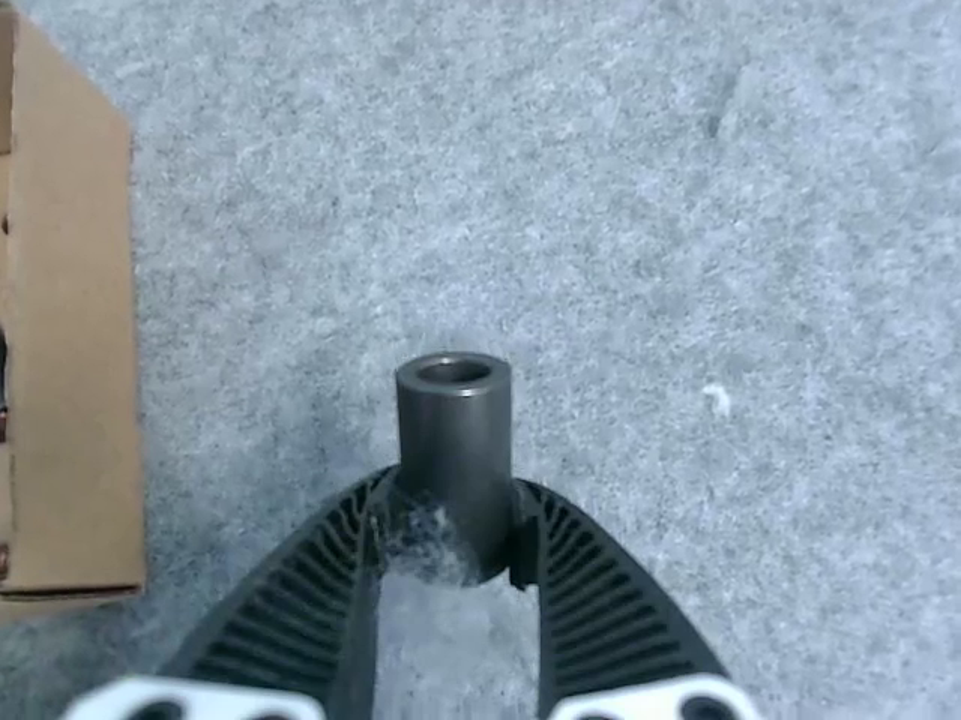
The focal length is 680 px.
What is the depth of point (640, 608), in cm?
9.1
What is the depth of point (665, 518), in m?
0.17
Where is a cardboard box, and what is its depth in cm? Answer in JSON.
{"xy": [71, 494], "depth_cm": 15.8}
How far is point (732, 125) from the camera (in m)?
0.20
